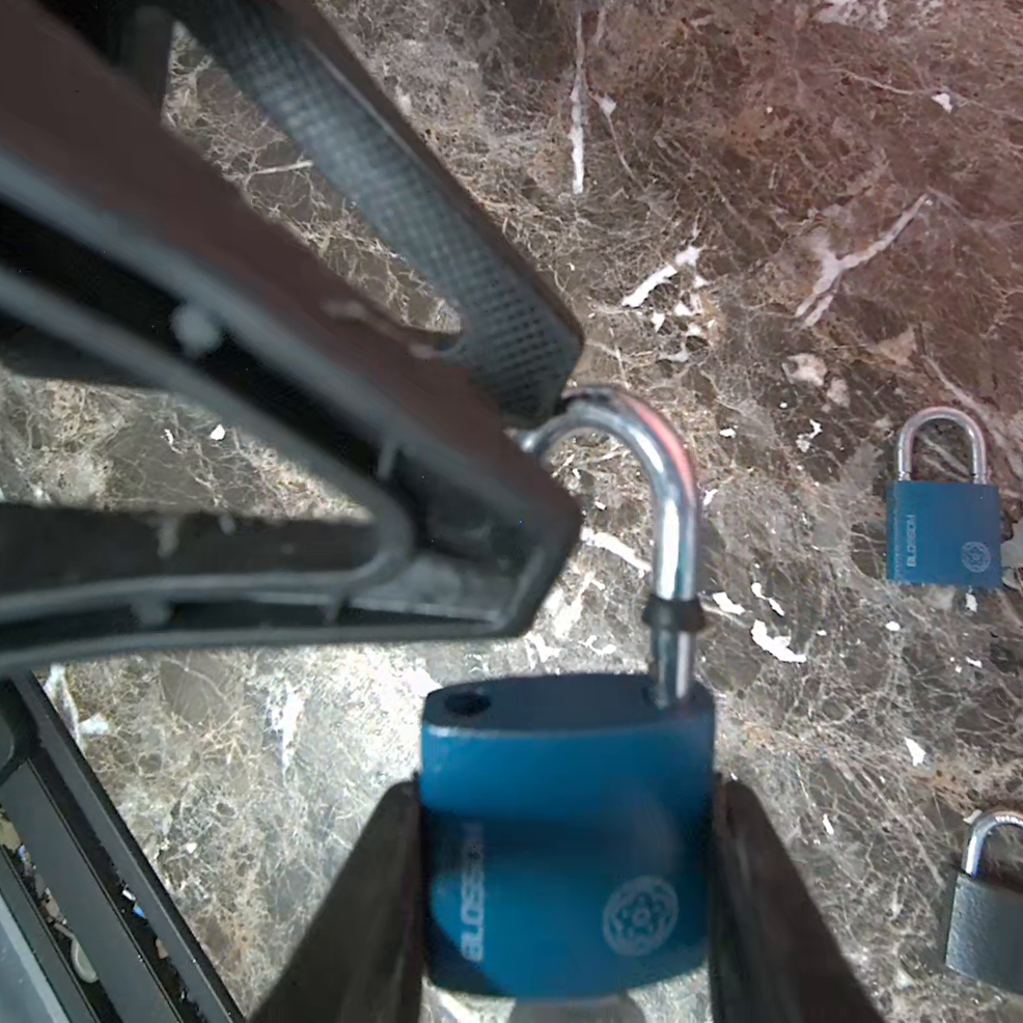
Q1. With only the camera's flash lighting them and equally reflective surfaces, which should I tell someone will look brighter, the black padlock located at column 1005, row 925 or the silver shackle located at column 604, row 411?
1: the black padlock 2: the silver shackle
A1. 2

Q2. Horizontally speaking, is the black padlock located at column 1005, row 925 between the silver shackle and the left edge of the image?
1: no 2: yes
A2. 1

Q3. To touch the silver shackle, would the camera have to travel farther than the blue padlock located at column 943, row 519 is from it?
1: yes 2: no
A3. 2

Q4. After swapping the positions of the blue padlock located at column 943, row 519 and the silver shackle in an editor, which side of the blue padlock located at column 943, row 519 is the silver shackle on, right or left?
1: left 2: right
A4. 2

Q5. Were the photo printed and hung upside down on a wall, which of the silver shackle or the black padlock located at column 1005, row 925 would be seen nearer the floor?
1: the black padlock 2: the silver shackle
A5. 2

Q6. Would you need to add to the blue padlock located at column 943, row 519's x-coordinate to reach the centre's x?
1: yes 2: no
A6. 2

